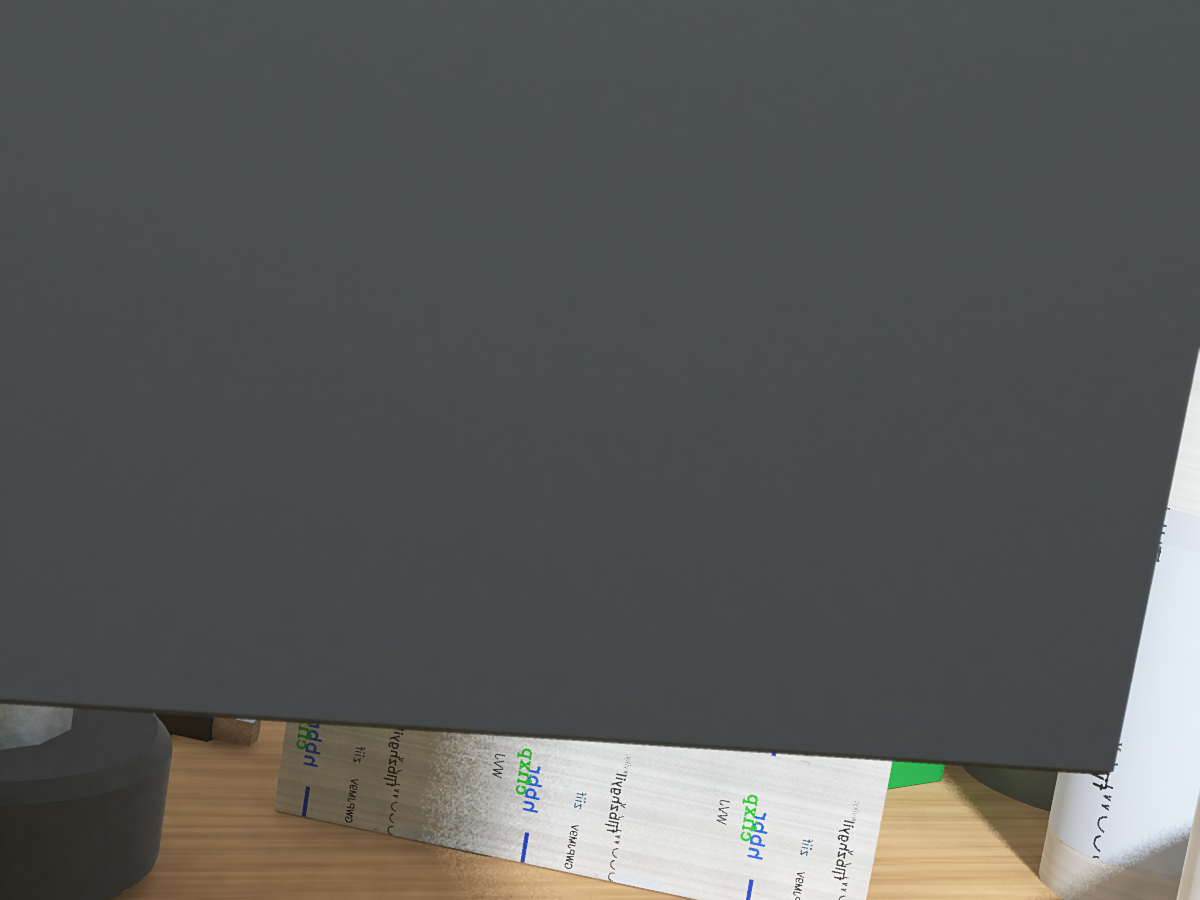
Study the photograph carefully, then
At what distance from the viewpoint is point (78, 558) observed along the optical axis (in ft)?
1.121

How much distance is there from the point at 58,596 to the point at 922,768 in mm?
501

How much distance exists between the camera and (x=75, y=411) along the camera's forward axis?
337 mm

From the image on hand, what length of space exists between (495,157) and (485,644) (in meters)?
0.068

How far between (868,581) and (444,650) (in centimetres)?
6.4

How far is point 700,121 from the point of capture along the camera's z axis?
0.353 meters

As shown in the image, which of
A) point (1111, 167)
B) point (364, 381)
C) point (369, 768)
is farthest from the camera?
point (369, 768)

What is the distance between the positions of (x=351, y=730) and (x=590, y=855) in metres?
0.071

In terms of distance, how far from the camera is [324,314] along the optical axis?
1.129ft

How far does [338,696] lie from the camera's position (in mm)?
356

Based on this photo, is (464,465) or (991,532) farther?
(991,532)

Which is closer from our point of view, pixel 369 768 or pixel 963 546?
pixel 963 546

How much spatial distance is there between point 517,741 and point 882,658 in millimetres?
303

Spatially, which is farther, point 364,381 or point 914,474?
point 914,474

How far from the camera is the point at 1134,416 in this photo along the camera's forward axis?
38.3 centimetres

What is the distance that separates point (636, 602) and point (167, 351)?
7.6cm

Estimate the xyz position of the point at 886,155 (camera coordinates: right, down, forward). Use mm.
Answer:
(40, -41, 362)

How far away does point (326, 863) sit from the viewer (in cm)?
65.5

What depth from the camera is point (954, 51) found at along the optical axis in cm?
36.2

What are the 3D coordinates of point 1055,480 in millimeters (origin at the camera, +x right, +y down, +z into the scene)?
(67, 4, 381)

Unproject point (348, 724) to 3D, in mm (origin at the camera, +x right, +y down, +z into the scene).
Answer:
(-35, 38, 358)

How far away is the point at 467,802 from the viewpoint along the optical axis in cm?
67.7

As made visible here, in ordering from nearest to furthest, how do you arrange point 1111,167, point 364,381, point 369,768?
point 364,381
point 1111,167
point 369,768
